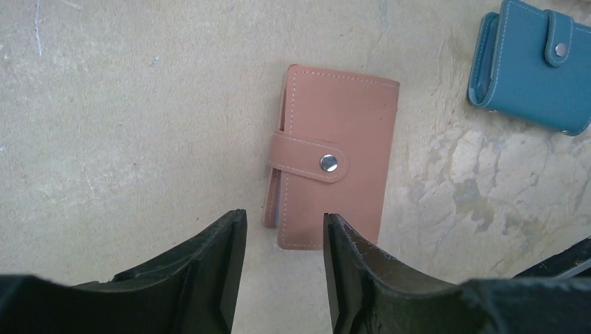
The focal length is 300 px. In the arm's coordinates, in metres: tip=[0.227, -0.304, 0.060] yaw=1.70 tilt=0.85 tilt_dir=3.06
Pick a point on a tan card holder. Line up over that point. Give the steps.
Tan card holder: pixel (331, 142)
Going straight down, the gripper lands at: (275, 211)
Error right in the picture ~ 0.029 m
Error up in the picture ~ 0.040 m
Picture right, in the arm's axes = (cos(yaw), sin(yaw)) = (cos(1.70), sin(1.70)) = (-0.129, 0.992)
Picture up, in the arm's axes = (-sin(yaw), cos(yaw)) = (-0.992, -0.129)
Move = error right * picture right + error up * picture up = 0.029 * (-0.129, 0.992) + 0.040 * (-0.992, -0.129) = (-0.043, 0.024) m
Target = tip + move = (0.227, -0.304) + (-0.043, 0.024) = (0.184, -0.280) m
Length of the move = sqrt((-0.043)**2 + 0.024**2) = 0.049 m
Lined up before the move (within 0.02 m)? 0.049 >= 0.02, so no
